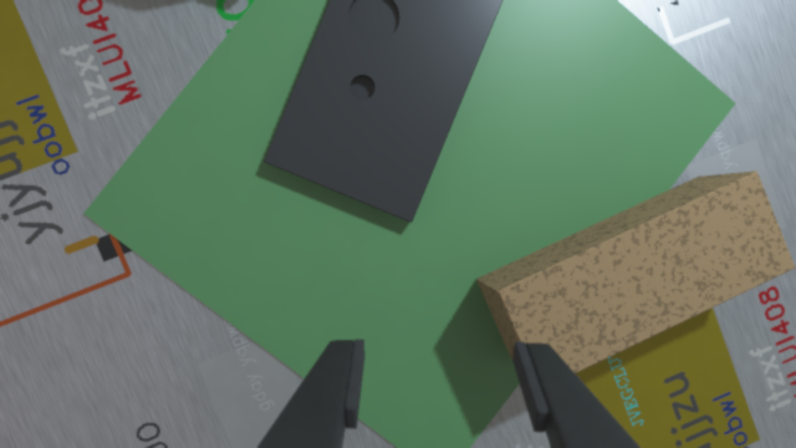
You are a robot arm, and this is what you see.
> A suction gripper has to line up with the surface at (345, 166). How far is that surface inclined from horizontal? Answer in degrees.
About 0 degrees.
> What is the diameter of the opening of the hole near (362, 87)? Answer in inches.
About 0.6 inches.
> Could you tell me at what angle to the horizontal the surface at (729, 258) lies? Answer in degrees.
About 0 degrees.
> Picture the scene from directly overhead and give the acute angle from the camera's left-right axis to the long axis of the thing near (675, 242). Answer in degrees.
About 24 degrees.
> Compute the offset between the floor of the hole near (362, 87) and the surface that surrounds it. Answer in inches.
About 0.2 inches.
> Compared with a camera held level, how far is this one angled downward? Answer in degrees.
About 85 degrees.
